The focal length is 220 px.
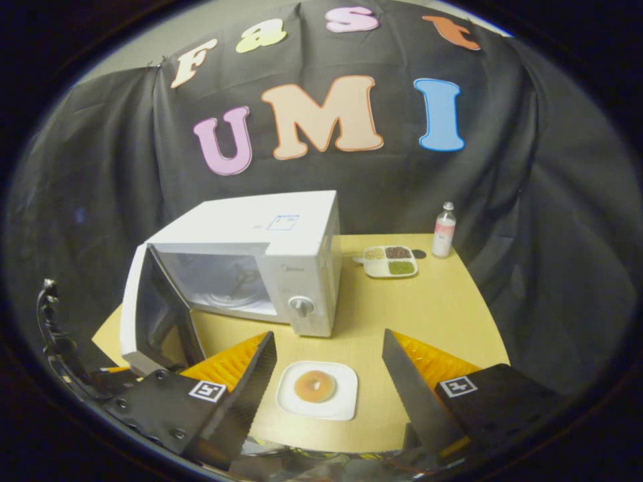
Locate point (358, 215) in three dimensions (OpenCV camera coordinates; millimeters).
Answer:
(132, -104, 767)

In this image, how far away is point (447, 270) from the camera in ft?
1.80

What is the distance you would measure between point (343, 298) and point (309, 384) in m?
0.26

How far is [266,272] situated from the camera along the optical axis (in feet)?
1.23

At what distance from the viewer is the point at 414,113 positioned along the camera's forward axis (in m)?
0.52

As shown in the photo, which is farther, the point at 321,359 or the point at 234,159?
the point at 234,159

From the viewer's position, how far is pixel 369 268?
599 millimetres

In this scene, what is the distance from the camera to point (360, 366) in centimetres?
33.8

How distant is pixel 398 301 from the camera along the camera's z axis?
1.579ft

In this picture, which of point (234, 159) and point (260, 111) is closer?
point (260, 111)

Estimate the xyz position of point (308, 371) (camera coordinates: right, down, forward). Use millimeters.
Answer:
(-26, 279, 337)

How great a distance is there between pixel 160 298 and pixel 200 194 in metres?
0.62

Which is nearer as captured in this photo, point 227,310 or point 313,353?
point 313,353

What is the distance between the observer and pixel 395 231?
0.77 m

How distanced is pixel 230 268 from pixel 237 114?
62.1cm

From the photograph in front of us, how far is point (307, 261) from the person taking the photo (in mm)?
304

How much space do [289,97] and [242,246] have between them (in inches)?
23.38

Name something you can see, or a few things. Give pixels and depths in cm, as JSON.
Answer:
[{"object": "small bottle", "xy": [444, 231], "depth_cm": 55.7}, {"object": "white microwave", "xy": [272, 261], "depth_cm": 31.4}, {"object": "round browned doughnut", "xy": [315, 386], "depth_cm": 30.0}]
